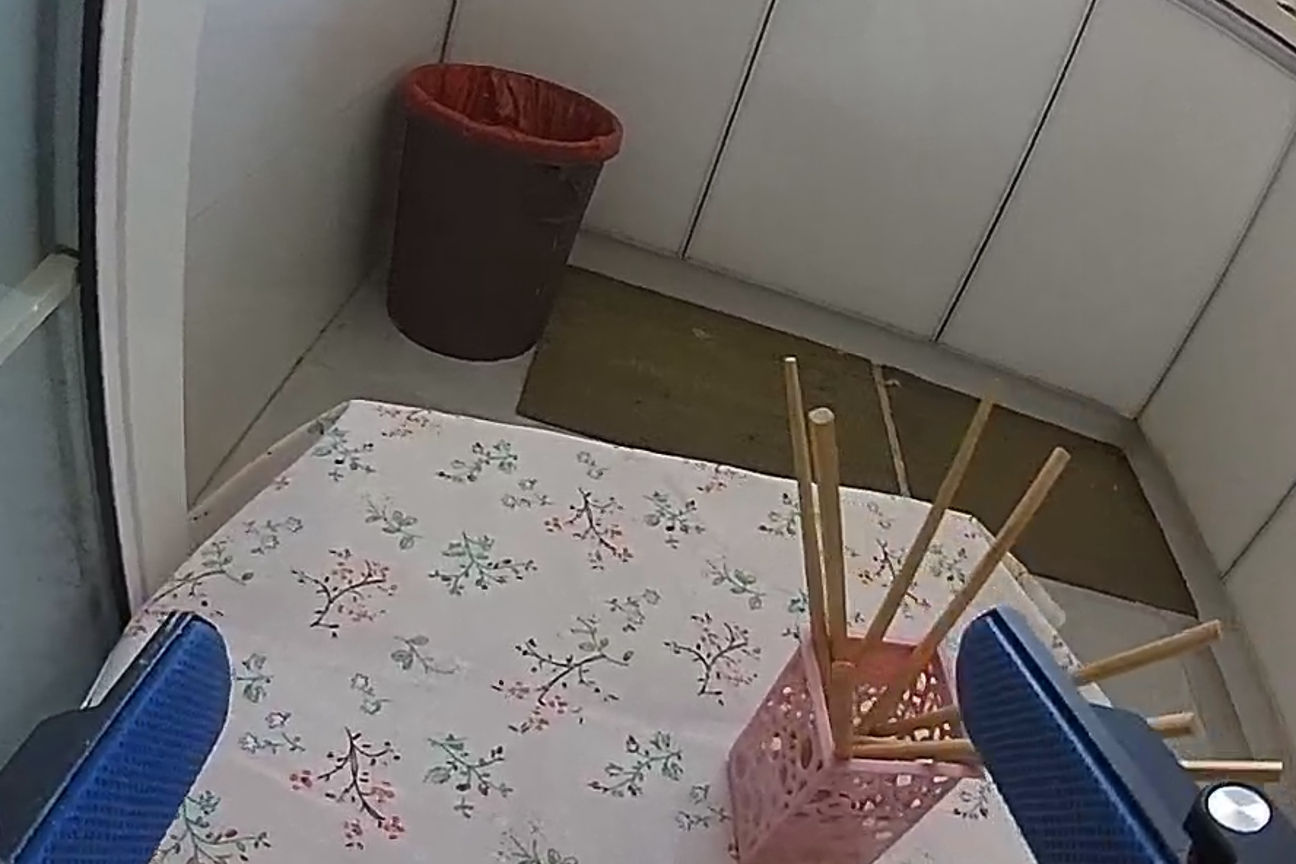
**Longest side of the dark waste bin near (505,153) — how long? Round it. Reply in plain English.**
Measured end to end, the dark waste bin near (505,153) is approximately 37 centimeters.

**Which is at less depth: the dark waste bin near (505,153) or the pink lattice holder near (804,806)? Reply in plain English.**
Measured from the camera, the closer of the dark waste bin near (505,153) and the pink lattice holder near (804,806) is the pink lattice holder.

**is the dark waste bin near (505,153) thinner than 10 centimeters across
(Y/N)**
N

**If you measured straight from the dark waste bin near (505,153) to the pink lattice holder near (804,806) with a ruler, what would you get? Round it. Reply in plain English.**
The distance of the dark waste bin near (505,153) from the pink lattice holder near (804,806) is about 74 centimeters.

